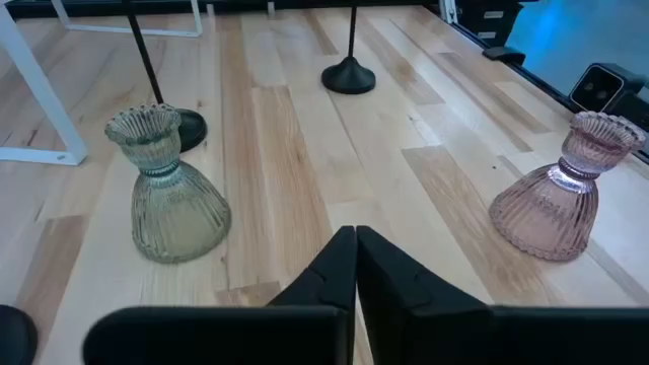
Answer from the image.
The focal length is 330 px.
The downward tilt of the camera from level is 44 degrees.
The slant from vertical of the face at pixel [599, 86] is 4 degrees.
